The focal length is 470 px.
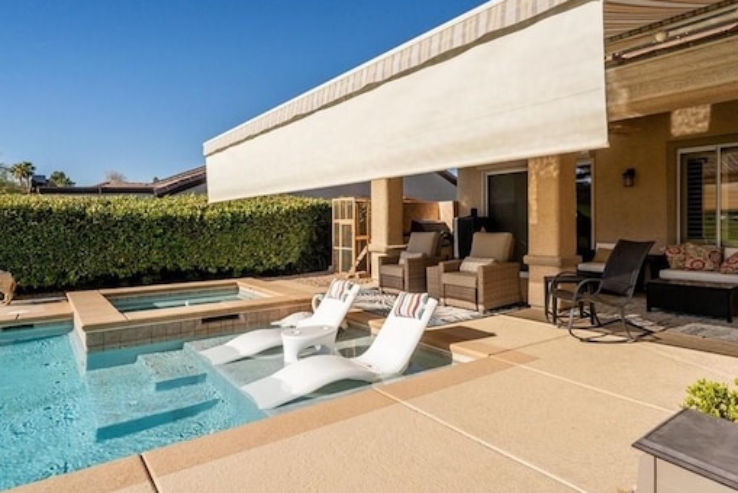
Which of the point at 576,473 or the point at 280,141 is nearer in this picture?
the point at 576,473

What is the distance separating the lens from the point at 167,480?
330 centimetres

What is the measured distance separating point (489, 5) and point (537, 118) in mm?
1118

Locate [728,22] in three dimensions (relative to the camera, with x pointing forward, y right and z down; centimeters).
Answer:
(517, 418, -261)

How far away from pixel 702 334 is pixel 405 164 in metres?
5.90

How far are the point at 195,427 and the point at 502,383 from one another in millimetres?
3498

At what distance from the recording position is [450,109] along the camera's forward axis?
3.94 metres

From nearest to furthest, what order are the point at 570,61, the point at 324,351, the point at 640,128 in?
1. the point at 570,61
2. the point at 324,351
3. the point at 640,128

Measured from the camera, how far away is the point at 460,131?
3.84 metres

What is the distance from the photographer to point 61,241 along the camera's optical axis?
13.4 meters

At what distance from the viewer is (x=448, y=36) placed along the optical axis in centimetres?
396

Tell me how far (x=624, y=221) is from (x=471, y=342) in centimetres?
714

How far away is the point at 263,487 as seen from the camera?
3200 millimetres

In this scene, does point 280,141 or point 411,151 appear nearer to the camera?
point 411,151

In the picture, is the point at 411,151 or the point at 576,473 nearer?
the point at 576,473

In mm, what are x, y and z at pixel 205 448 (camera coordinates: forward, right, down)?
(3747, -1245, 1543)

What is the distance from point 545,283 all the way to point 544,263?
550 millimetres

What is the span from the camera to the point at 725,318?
308 inches

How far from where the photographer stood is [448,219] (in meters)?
18.5

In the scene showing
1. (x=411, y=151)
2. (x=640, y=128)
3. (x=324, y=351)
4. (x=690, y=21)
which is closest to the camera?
(x=411, y=151)

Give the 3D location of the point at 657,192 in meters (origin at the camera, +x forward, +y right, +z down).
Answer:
(10.70, 6.80, -1.28)

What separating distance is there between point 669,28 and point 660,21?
139 mm

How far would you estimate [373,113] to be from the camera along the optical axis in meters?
4.80
